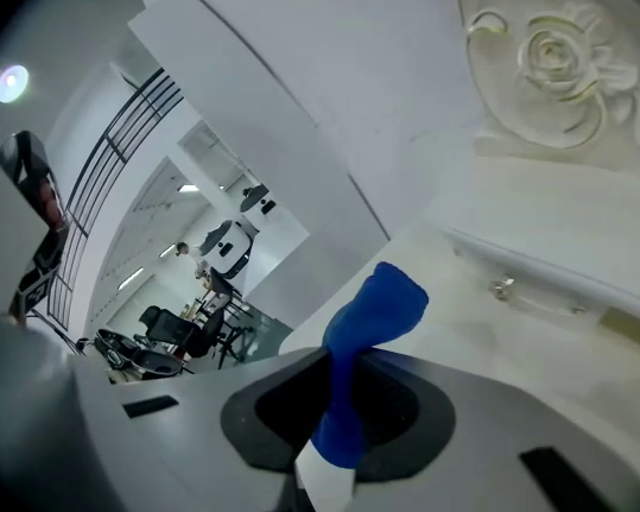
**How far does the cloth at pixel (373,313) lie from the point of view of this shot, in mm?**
about 97 mm

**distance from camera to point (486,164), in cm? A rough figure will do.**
about 14 cm

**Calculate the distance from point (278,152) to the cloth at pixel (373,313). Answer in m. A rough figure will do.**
about 0.59 m

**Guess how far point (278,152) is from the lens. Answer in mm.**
about 532 mm

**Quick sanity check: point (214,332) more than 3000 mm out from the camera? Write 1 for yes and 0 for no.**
0

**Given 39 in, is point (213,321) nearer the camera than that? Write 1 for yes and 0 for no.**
0

